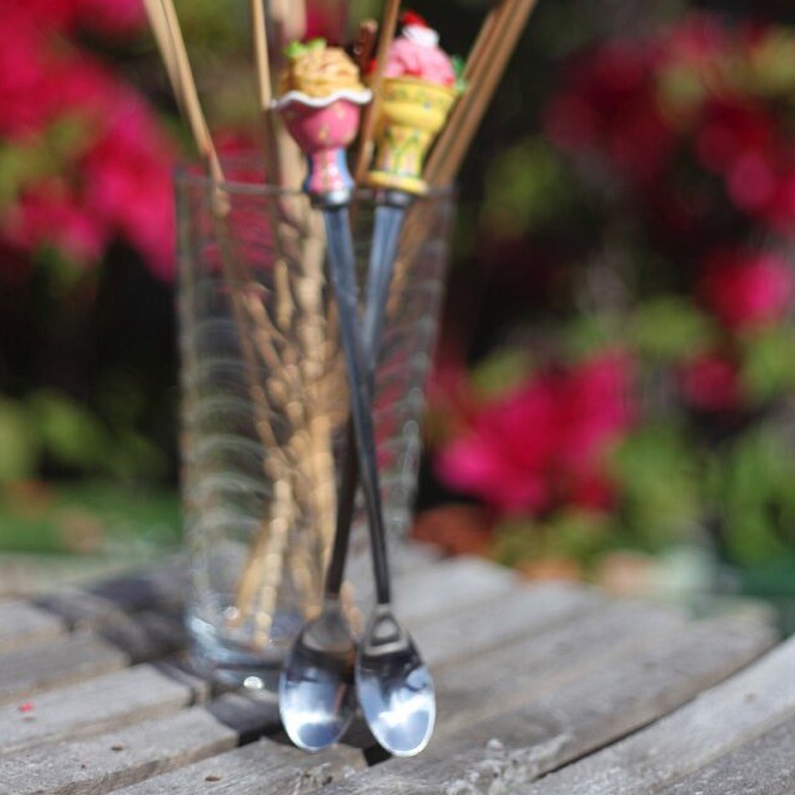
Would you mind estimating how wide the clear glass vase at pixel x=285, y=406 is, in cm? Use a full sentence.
The real width of the clear glass vase at pixel x=285, y=406 is roughly 6.9 centimeters.
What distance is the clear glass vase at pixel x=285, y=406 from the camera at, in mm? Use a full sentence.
Measured from the camera, the clear glass vase at pixel x=285, y=406 is 657 millimeters away.
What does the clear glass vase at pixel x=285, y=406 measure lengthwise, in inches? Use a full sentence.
Based on the photo, the length of the clear glass vase at pixel x=285, y=406 is estimated at 5.6 inches.
